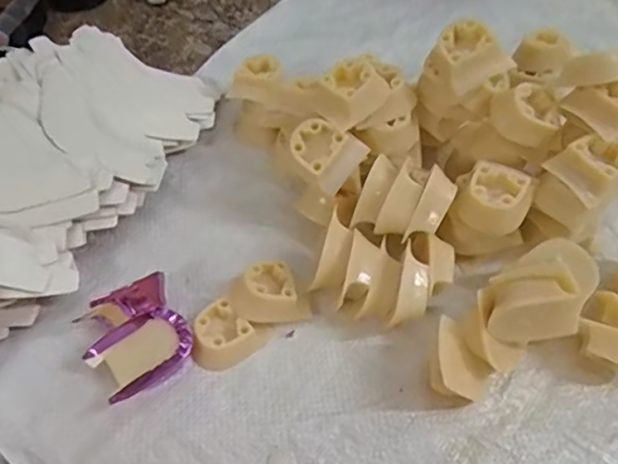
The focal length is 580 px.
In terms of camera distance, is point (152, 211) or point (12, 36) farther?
point (12, 36)

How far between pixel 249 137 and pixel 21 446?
0.814 feet

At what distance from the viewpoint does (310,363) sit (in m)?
0.34

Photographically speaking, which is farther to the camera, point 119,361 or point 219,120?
point 219,120

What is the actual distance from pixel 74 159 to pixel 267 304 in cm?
15.5

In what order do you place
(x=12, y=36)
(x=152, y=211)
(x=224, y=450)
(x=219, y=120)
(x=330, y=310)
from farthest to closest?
(x=12, y=36)
(x=219, y=120)
(x=152, y=211)
(x=330, y=310)
(x=224, y=450)

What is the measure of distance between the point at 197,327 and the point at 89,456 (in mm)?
87

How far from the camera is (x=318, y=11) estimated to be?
0.53m

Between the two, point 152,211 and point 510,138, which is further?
point 152,211

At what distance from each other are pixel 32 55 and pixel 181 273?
201mm

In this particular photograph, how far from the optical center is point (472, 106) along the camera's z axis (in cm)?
37.4

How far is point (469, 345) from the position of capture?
0.32 meters

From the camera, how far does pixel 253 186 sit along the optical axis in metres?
0.42

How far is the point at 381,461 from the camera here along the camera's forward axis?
1.008 ft

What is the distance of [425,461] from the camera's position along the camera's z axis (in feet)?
1.01

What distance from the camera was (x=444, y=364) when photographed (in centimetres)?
30.4

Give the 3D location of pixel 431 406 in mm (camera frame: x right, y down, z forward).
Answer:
(67, 96, 321)

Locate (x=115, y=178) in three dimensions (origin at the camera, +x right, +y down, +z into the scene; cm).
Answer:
(-12.1, -3.3, 36.6)

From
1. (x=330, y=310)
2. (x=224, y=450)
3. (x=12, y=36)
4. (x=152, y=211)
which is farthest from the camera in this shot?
(x=12, y=36)

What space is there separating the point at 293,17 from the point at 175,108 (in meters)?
0.16

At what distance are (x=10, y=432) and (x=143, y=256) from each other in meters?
0.12

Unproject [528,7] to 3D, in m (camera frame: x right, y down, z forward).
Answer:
(0.200, -0.204, 0.531)

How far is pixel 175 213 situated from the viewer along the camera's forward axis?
0.40 m
